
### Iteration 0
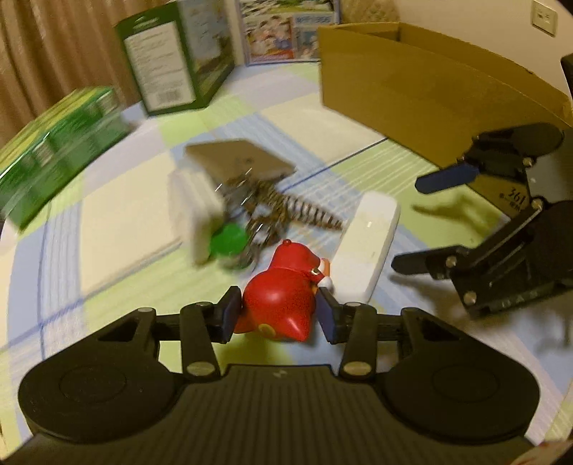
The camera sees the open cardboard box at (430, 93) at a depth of 21.9 cm.
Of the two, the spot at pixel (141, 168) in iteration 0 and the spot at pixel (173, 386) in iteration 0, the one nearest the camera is the spot at pixel (173, 386) in iteration 0.
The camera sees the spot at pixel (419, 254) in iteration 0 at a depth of 15.1 cm.

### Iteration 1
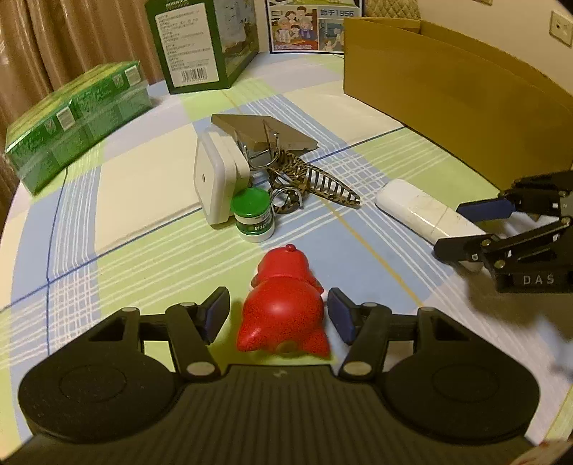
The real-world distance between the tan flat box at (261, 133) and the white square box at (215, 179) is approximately 9.1 cm.
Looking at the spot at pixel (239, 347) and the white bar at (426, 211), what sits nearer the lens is the spot at pixel (239, 347).
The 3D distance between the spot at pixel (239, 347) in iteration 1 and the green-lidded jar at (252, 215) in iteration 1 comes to 9.9 cm.
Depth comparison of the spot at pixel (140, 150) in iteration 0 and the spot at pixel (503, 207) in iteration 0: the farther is the spot at pixel (140, 150) in iteration 0.

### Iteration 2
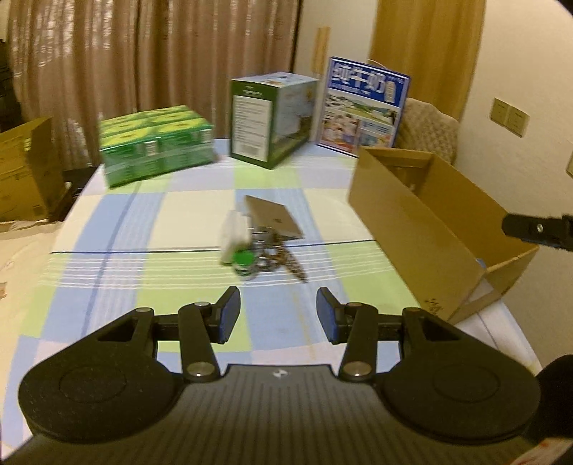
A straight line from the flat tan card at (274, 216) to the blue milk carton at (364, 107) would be 44.4 cm long.
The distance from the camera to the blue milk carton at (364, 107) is 65.4 cm.
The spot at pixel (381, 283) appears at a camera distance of 39.0 cm.
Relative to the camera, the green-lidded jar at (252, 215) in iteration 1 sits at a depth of 19.3 cm.
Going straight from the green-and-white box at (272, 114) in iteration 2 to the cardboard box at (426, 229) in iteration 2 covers 39.3 cm.
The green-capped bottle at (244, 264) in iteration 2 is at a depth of 35.7 cm.
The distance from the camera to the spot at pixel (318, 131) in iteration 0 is 33.2 cm.
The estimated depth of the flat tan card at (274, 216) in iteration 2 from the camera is 44.4 cm.
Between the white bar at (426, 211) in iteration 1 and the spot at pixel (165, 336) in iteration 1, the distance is 20.4 cm.
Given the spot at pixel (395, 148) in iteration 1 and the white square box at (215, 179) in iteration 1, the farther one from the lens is the spot at pixel (395, 148) in iteration 1.
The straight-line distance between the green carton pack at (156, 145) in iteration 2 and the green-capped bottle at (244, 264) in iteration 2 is 34.7 cm.
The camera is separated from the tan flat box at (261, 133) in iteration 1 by 25.2 cm.
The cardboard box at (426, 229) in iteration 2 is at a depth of 33.2 cm.
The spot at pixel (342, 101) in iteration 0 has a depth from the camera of 33.9 cm.
